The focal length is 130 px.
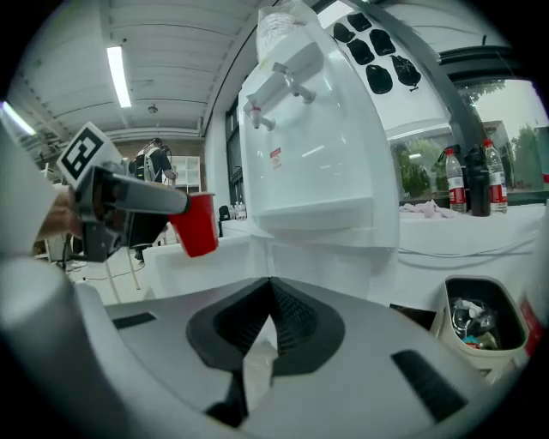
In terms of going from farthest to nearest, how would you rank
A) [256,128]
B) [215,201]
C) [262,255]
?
[215,201]
[262,255]
[256,128]

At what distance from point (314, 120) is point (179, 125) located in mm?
3882

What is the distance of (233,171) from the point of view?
6.750 feet

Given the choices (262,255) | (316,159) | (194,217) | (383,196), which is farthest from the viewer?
(262,255)

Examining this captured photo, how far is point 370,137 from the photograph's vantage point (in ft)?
0.368

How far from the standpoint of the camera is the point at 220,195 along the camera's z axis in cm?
212.1

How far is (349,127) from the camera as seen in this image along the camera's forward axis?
0.143m

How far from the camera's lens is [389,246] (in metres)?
0.110

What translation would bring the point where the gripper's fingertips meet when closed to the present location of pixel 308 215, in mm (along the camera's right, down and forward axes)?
(53, -54, 62)

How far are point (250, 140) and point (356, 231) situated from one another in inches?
12.38

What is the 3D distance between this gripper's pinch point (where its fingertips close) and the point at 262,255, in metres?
0.239

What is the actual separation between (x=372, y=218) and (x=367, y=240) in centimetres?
2.6

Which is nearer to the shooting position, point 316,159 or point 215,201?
point 316,159

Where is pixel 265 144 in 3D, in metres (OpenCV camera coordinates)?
(-0.020, -0.174, 0.291)

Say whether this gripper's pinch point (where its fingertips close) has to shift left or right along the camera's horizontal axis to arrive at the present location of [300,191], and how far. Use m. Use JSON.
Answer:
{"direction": "right", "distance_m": 0.056}

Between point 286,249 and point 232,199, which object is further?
point 232,199

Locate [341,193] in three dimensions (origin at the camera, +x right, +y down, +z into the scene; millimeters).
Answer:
(97, -33, 170)

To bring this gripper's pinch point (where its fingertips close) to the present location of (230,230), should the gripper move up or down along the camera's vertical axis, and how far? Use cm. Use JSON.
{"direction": "down", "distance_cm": 12.9}

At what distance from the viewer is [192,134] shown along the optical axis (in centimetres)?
246.8

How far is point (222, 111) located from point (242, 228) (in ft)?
8.192

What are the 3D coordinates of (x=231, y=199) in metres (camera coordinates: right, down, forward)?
(-0.754, -0.298, 2.214)

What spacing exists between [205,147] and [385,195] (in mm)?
3640

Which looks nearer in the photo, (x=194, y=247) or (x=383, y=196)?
(x=383, y=196)

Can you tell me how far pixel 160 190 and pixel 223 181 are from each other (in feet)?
7.431

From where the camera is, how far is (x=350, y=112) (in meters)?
0.129

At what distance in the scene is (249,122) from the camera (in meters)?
0.301

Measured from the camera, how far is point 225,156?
2162 millimetres
